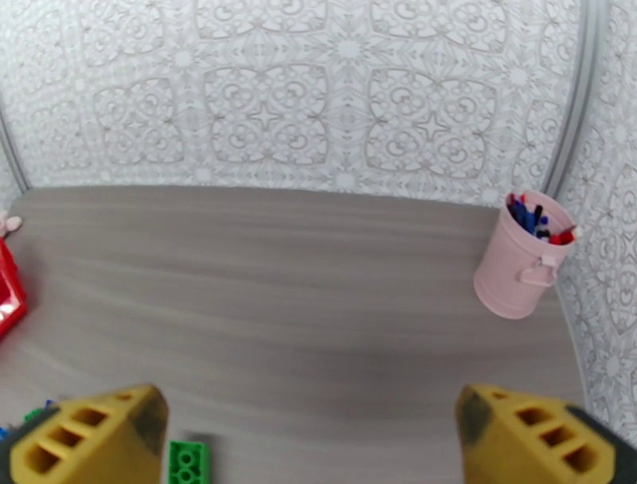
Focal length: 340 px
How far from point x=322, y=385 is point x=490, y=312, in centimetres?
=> 20.4 centimetres
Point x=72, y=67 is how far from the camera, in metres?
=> 0.410 metres
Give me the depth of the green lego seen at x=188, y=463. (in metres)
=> 0.204 metres
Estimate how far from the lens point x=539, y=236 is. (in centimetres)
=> 28.0 centimetres
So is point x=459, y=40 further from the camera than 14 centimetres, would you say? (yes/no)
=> yes
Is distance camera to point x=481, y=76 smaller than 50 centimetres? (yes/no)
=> yes
